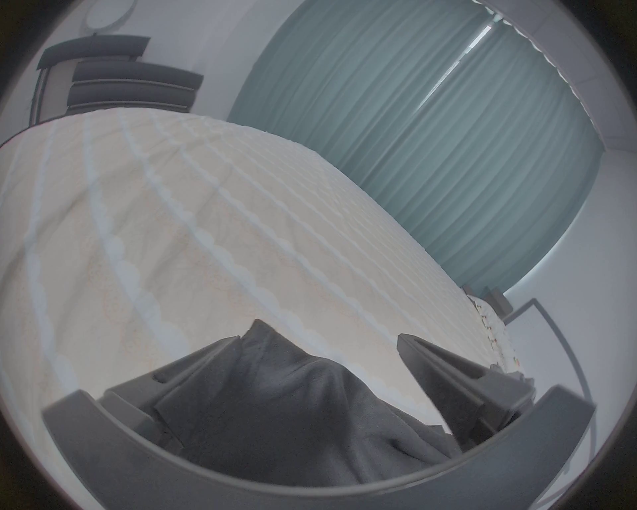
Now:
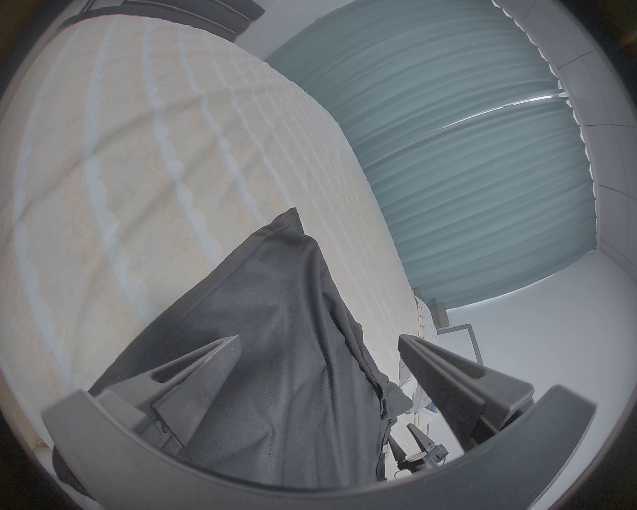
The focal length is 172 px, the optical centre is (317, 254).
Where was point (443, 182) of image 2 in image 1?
[445, 164]
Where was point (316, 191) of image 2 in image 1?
[309, 245]
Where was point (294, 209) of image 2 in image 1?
[266, 315]
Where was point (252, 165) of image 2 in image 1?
[173, 260]
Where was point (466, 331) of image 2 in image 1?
[533, 308]
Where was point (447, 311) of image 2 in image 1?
[505, 294]
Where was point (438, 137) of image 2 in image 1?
[419, 122]
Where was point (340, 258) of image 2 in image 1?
[380, 333]
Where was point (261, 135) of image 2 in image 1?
[193, 200]
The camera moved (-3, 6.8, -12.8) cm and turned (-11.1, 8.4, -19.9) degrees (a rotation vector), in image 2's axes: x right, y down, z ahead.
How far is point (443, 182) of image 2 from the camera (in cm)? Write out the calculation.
Match in image 1: (445, 164)
Lens distortion: too large to triangulate
Depth by eye ~ 114.7 cm
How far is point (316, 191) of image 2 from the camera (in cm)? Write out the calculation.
Match in image 1: (309, 245)
Lens distortion: small
With the camera's turn undone = (309, 245) rotated by (11.1, -8.4, 19.9) degrees = (293, 204)
Parallax in x = 293 - 316 = -23 px
Pixels from centre = 293 - 317 = -24 px
Depth = (focal length * move right - pixels from centre * move ahead) / parallax = (172 * (-3) - (-24) * (-12.8)) / (-23) = (-516 - 307.2) / (-23) = -823.2 / (-23) = 35.8 cm
